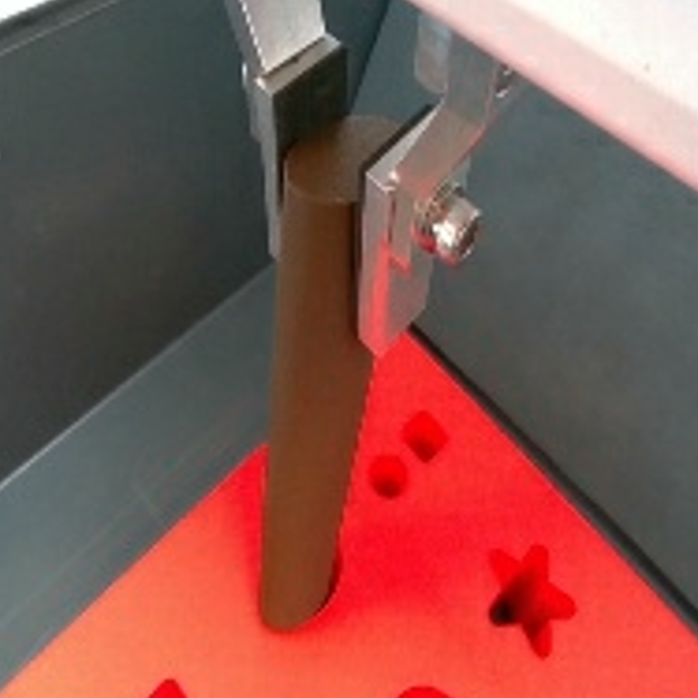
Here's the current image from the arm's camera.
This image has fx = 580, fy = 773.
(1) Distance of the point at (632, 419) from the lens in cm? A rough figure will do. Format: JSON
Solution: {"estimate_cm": 31}
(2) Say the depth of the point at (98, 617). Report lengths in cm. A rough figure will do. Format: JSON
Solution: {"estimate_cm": 22}
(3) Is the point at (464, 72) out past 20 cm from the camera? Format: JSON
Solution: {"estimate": false}
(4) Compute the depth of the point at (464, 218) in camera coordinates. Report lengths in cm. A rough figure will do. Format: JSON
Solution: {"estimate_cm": 11}
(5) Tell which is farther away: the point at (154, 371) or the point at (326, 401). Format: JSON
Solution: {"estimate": "point at (154, 371)"}
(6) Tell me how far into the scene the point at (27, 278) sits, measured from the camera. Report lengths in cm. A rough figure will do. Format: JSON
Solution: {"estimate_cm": 27}
